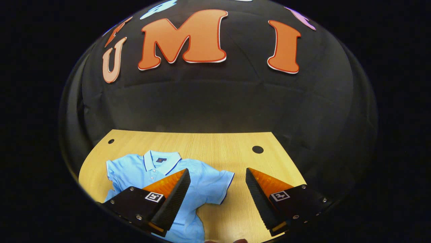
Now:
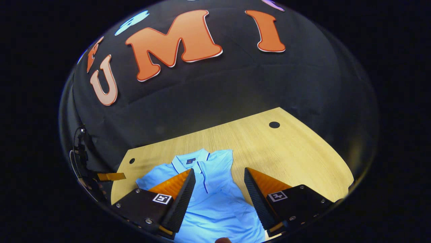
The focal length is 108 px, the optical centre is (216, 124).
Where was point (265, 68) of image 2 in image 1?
[268, 87]
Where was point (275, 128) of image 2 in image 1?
[257, 153]
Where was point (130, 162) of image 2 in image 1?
[108, 142]
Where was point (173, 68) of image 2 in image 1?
[172, 64]
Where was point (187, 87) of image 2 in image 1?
[181, 87]
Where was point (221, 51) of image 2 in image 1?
[224, 58]
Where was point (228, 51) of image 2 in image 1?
[232, 60]
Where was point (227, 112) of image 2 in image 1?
[213, 123]
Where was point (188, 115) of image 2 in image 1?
[174, 115]
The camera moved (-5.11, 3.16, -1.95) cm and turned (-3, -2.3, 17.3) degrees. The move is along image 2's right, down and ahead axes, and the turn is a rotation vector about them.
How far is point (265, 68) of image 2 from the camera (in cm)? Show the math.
Same point in image 1: (268, 87)
Lens distortion: too large to triangulate
Depth ≈ 37.2 cm
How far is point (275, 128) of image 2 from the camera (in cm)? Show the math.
Same point in image 1: (257, 153)
Lens distortion: too large to triangulate
Depth ≈ 43.7 cm
